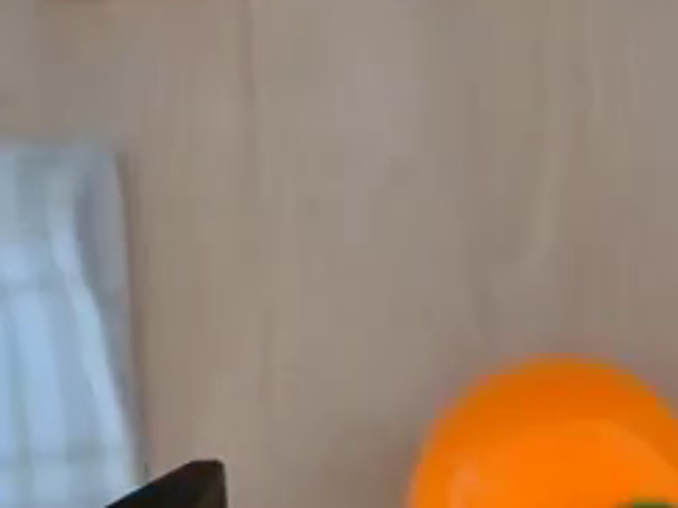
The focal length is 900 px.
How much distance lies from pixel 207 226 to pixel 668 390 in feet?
0.328

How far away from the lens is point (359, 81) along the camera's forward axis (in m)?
0.193

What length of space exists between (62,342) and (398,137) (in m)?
0.081

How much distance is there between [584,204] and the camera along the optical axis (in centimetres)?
18.0

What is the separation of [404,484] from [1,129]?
0.116 metres

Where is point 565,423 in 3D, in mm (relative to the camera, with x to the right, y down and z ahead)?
(35, 26, 135)

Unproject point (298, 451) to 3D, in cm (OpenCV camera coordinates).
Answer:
(-0.8, 4.0, 18.0)

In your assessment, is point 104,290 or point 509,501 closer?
point 509,501

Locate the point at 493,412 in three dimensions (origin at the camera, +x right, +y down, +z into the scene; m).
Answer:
(0.025, 0.026, 0.143)

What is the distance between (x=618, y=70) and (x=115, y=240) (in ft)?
0.359

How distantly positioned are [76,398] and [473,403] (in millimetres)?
85

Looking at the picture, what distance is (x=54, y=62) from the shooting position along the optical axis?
0.675 ft

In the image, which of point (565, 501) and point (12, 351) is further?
point (12, 351)

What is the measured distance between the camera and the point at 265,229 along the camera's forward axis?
0.191 m

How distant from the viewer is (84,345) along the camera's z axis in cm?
18.6

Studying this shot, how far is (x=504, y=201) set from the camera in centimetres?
18.3

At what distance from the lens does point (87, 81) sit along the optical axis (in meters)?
0.204

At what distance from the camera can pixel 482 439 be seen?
14.0 cm

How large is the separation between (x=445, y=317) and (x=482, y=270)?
12mm

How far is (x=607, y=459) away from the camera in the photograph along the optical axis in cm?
12.9

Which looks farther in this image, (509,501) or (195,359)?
(195,359)
